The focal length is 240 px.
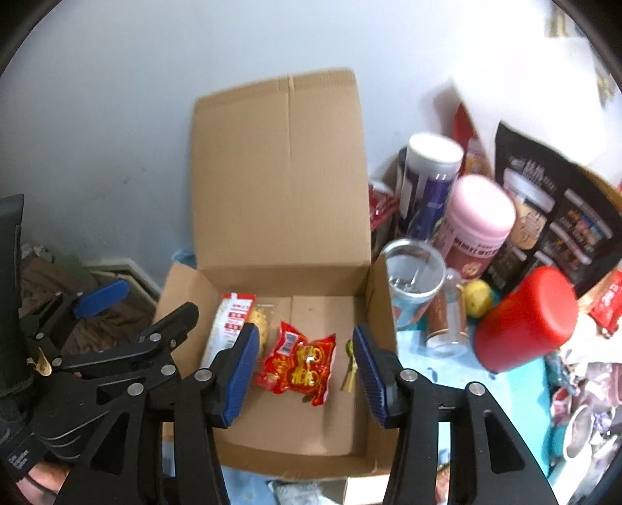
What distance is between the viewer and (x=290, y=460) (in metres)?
0.21

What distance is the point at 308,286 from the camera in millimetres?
326

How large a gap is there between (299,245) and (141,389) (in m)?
0.23

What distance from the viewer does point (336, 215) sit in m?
0.27

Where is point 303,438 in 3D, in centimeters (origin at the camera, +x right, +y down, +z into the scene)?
(-0.4, 22.0, 24.4)

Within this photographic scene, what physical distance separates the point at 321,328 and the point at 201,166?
0.27 m

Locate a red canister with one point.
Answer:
(525, 323)

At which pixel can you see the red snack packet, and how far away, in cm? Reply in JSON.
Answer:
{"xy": [301, 363], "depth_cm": 27.0}

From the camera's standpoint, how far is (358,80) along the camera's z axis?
9.19 inches

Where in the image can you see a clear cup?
[414,272]

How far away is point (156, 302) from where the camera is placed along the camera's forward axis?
80.0 centimetres

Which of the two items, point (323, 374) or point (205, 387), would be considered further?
point (323, 374)

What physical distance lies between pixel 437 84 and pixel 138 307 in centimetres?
100.8

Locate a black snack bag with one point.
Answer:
[560, 214]

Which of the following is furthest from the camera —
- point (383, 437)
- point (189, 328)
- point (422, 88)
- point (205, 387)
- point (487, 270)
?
point (487, 270)

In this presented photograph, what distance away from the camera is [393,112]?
10.33 inches

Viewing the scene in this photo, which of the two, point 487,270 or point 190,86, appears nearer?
point 190,86

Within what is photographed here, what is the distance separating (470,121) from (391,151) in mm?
133

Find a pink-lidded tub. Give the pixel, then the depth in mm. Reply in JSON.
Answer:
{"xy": [480, 218], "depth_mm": 230}

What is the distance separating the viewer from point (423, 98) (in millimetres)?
235

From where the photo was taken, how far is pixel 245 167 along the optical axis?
267mm

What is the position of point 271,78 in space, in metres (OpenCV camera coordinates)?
(-0.045, -0.242, 0.239)
